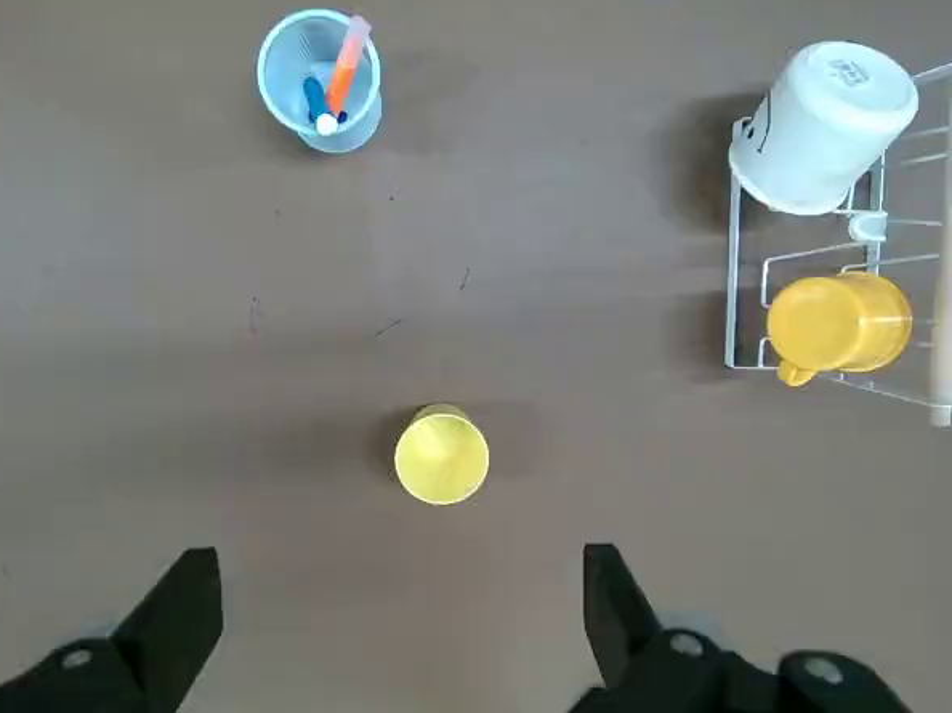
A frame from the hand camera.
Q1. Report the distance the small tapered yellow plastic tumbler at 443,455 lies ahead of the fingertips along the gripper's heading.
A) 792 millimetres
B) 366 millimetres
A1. B) 366 millimetres

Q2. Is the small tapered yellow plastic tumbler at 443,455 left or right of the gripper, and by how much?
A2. right: 9 millimetres

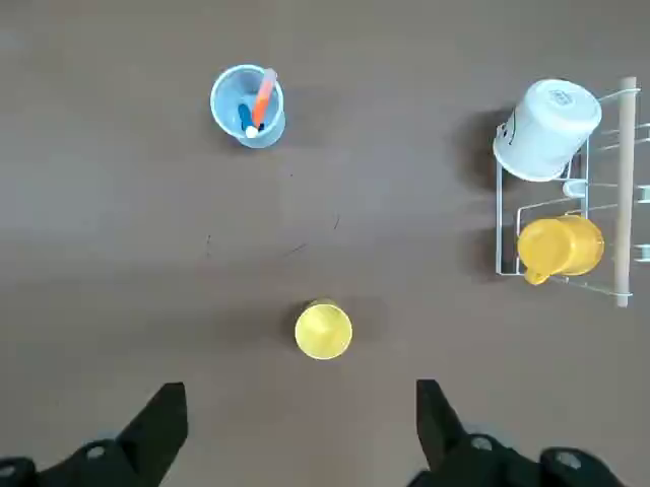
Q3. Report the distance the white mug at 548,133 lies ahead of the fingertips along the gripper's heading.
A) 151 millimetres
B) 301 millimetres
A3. B) 301 millimetres

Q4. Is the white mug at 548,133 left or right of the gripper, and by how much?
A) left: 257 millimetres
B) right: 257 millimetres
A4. B) right: 257 millimetres

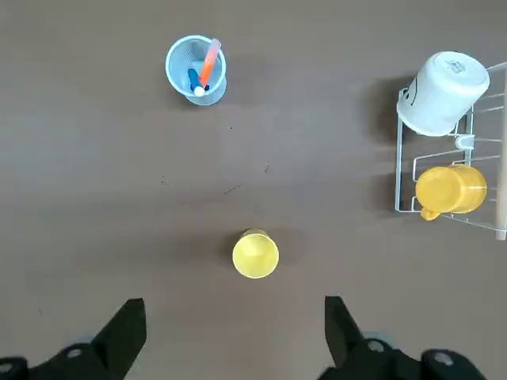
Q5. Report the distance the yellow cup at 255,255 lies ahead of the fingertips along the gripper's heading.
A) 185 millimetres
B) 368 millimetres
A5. B) 368 millimetres

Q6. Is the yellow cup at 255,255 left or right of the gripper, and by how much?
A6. right: 9 millimetres

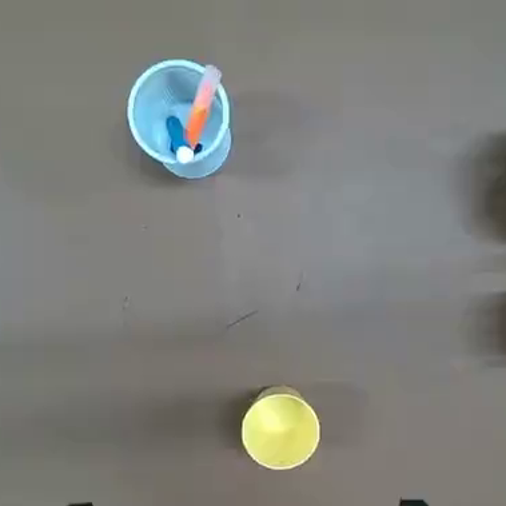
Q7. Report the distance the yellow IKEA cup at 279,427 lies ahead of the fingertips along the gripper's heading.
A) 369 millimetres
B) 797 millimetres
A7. A) 369 millimetres

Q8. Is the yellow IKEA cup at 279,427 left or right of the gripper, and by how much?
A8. right: 6 millimetres

